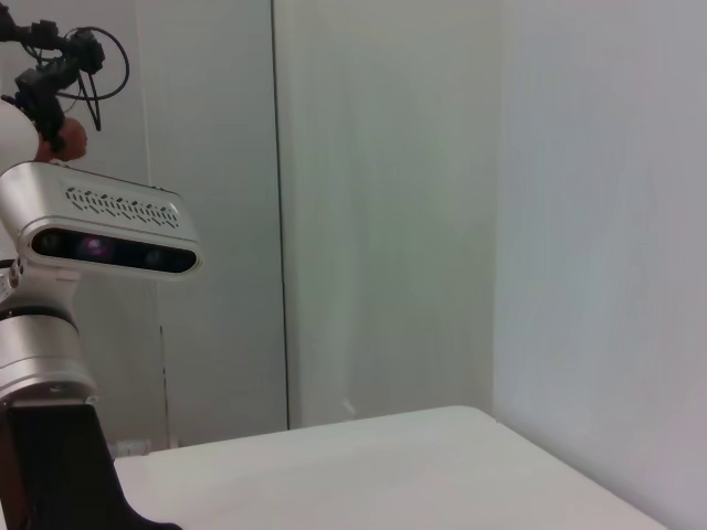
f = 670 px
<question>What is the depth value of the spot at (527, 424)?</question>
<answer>739 mm</answer>
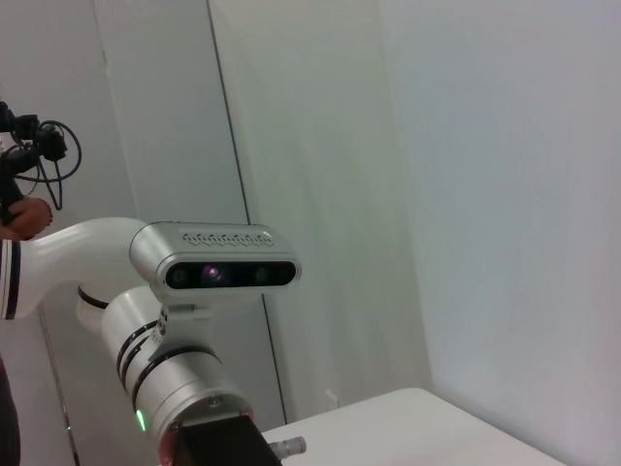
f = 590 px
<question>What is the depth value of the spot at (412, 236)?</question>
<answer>861 mm</answer>
